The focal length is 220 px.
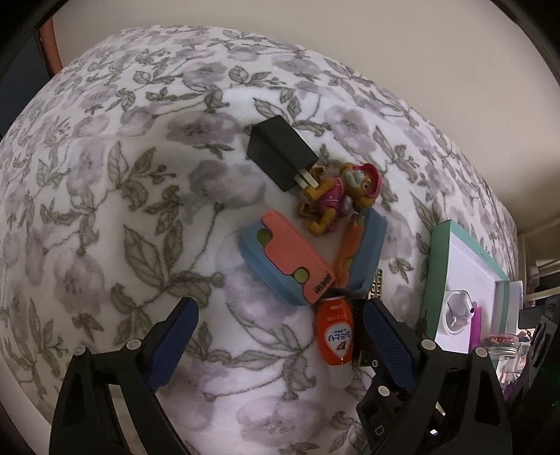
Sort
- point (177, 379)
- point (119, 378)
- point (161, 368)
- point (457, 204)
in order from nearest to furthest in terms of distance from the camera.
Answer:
point (119, 378) < point (161, 368) < point (177, 379) < point (457, 204)

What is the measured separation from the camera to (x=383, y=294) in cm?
17.3

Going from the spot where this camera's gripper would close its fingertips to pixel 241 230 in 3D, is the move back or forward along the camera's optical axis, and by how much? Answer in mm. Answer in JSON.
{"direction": "forward", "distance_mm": 33}

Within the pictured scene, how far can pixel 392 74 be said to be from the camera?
25.7cm

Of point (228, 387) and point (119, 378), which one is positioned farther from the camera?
point (228, 387)

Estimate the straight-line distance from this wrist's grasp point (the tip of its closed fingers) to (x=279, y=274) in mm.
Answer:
17

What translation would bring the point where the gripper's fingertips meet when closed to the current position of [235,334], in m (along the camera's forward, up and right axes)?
(0.011, -0.032, -0.031)

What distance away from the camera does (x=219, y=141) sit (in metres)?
0.181

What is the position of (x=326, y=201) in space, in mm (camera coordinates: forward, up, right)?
(163, 31, 37)

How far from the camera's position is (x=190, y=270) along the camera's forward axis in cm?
14.7

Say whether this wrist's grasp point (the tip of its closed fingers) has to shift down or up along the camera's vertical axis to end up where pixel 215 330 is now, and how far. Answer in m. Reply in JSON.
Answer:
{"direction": "down", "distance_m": 0.029}

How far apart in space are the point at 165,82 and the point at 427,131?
0.407 meters

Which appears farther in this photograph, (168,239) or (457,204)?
(457,204)

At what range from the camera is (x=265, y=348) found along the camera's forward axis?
0.471 feet

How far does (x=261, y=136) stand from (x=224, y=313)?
0.132m

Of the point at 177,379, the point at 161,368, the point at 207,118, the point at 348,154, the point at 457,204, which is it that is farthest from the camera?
the point at 457,204

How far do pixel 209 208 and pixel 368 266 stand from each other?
0.416 feet

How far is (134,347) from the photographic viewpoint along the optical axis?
0.206 feet

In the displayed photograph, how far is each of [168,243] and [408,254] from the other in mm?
221

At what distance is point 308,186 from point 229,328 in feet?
0.390

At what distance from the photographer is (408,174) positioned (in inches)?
8.65

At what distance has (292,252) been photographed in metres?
0.147

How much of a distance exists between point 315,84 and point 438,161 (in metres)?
0.218

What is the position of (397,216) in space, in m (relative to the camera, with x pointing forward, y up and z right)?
(0.199, 0.025, 0.123)

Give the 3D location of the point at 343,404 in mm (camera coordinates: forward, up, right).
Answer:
(140, -142, 56)

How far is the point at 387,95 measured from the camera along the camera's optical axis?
27.1cm

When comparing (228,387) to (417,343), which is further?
(228,387)
